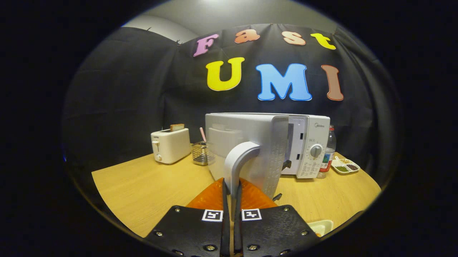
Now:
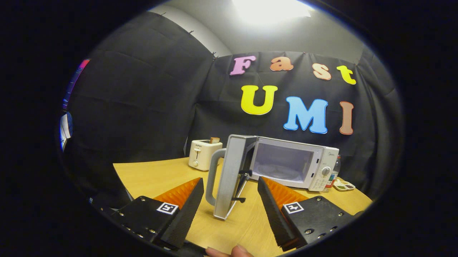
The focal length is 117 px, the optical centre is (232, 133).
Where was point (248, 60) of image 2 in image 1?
[211, 39]
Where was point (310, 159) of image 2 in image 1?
[290, 134]
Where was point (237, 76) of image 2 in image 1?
[201, 56]
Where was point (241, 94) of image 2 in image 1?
[206, 72]
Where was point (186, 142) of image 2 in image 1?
hidden
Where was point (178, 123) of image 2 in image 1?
[148, 117]
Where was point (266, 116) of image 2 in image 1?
[237, 90]
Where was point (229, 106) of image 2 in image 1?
[196, 88]
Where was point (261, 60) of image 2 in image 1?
[225, 36]
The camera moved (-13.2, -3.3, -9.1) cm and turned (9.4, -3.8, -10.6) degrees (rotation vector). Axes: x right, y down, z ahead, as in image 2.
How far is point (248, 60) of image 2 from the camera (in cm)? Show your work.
Match in image 1: (211, 39)
Lens distortion: too large to triangulate
Depth ≈ 98.2 cm
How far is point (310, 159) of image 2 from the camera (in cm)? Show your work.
Match in image 1: (290, 134)
Lens distortion: too large to triangulate
Depth ≈ 41.1 cm
